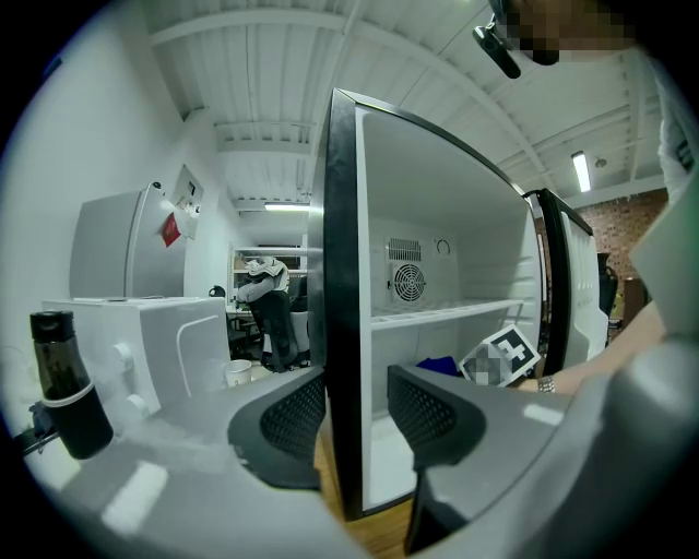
Say the depth of the spot at pixel (227, 214). Report lengths in meters. Format: JSON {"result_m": 2.39}
Camera-to-spot at pixel (245, 233) range in meters? Format: JSON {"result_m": 3.13}
Estimate depth: the spot at pixel (367, 294). Report lengths in meters. Format: JSON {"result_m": 0.10}
Does the spot at pixel (273, 180) or the spot at pixel (229, 155) sit farther from the camera? Format: JSON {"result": "spot at pixel (273, 180)"}
Which is further off, the spot at pixel (346, 320) or the spot at pixel (403, 360)? Format: JSON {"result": "spot at pixel (403, 360)"}
Please give distance of the spot at pixel (245, 233) from the spot at pixel (346, 320). Report lengths in meters. Format: JSON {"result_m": 4.04}
